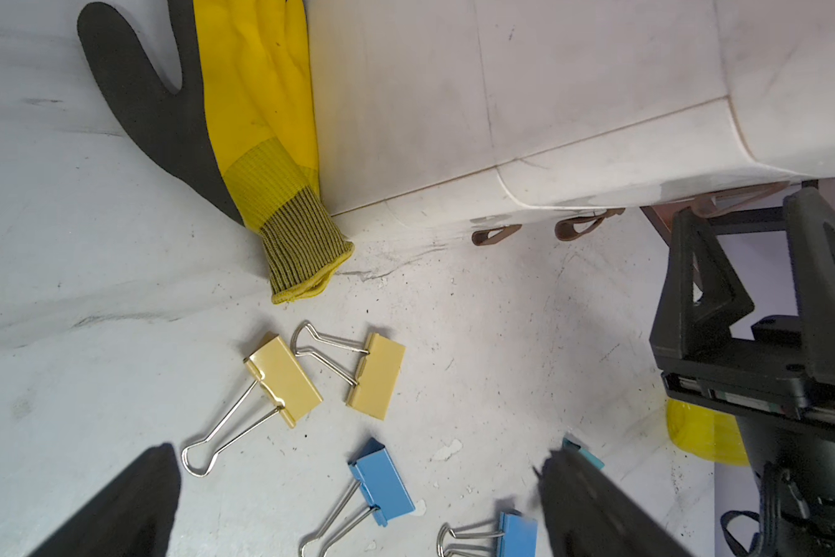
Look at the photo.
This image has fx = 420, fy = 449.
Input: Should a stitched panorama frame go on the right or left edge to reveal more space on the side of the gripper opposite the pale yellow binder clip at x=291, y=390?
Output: right
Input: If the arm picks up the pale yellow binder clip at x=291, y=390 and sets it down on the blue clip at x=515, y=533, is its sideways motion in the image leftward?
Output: no
